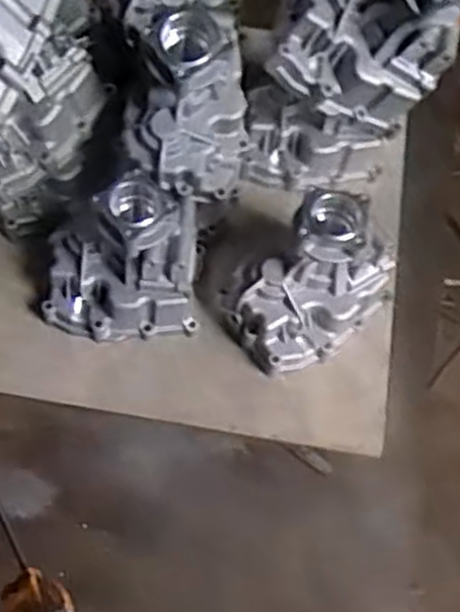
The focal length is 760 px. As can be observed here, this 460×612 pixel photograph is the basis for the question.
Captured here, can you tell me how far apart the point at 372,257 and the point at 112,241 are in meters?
0.357

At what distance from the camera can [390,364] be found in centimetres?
120.0

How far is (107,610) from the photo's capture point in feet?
3.100

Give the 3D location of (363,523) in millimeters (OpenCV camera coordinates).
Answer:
(177, 293, 1005)

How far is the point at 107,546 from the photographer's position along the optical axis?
3.269ft

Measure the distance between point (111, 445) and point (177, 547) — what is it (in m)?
0.178

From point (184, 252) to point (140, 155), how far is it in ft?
0.497

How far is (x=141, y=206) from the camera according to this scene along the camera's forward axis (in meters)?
1.070

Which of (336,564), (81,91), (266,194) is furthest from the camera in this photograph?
(266,194)

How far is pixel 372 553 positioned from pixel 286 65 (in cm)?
68.9

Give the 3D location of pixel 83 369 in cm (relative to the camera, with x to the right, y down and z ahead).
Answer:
(-21.7, 9.6, 111.2)

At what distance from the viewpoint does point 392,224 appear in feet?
4.391

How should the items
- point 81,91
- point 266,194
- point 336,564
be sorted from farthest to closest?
point 266,194 > point 81,91 > point 336,564

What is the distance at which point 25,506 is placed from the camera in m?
0.994

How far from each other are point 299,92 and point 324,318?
1.111ft

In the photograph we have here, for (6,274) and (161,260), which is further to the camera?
(6,274)

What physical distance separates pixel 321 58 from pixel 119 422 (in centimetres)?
58.8

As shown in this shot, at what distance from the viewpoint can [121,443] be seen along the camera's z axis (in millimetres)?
1076

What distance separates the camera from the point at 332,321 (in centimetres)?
112.2

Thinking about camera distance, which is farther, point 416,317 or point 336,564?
point 416,317

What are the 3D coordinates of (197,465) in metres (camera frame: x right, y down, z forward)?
(-0.047, 0.231, 1.070)

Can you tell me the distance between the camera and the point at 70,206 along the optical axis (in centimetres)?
120.6

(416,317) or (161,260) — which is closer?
(161,260)
